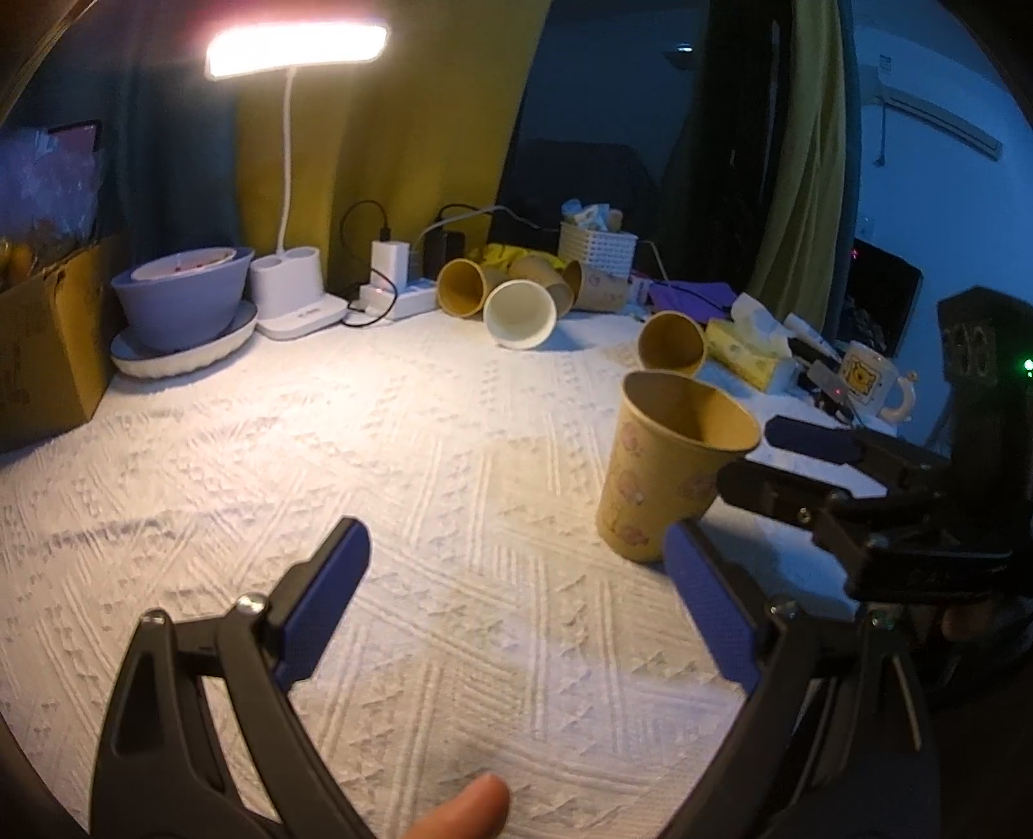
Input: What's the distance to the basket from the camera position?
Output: Approximately 55.5 centimetres.
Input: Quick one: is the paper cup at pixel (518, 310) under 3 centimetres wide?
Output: No.
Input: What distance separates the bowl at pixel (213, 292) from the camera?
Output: Approximately 26.4 centimetres.
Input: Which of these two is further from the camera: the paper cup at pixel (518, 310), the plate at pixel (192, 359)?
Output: The paper cup.
